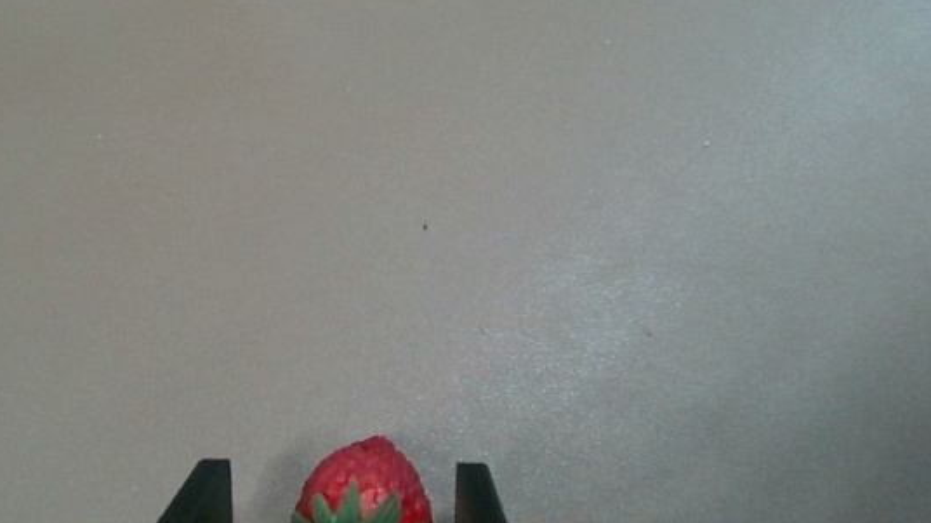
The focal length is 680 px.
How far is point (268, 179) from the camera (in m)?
0.22
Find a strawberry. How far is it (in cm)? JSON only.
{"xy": [362, 520], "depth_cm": 13.9}
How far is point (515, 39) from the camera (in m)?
0.25
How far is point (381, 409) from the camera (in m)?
0.18
